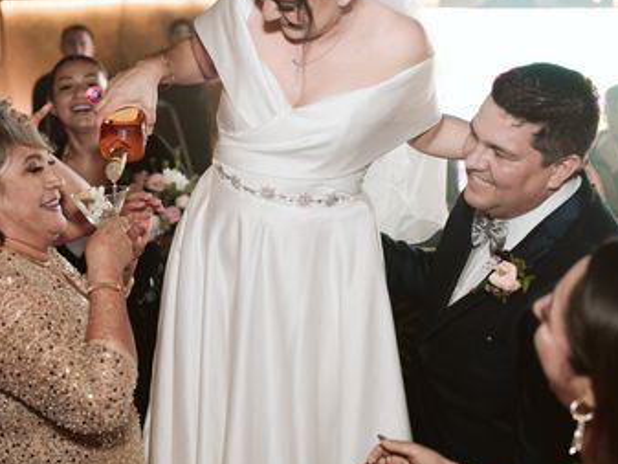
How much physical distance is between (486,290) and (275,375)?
0.52 metres

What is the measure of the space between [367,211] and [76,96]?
6.62 ft

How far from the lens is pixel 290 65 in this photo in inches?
73.6

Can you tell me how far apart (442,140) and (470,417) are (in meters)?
0.68

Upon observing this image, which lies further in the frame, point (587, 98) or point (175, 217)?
point (175, 217)

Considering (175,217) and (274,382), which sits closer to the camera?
(274,382)

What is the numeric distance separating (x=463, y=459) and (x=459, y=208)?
25.4 inches

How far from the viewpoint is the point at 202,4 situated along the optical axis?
9433mm

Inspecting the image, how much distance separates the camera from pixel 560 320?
1.17 m

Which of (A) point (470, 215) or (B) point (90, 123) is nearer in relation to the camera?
(A) point (470, 215)

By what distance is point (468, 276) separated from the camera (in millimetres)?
2180

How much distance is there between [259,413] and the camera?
76.5 inches

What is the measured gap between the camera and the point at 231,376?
1951 mm

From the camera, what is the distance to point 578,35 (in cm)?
672

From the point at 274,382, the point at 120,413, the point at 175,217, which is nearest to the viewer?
the point at 120,413

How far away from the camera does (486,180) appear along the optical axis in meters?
2.02

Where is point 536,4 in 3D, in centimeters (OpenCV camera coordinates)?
(176, -176, 679)

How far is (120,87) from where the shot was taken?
194 cm

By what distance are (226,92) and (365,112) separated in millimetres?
306

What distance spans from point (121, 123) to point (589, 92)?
1.07 metres

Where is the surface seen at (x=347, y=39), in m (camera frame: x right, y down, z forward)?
(0.08, -0.41, 1.88)

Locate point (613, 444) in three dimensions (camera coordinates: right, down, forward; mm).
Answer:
(385, 269, 1093)

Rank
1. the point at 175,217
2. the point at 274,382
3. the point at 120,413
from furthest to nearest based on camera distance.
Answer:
1. the point at 175,217
2. the point at 274,382
3. the point at 120,413
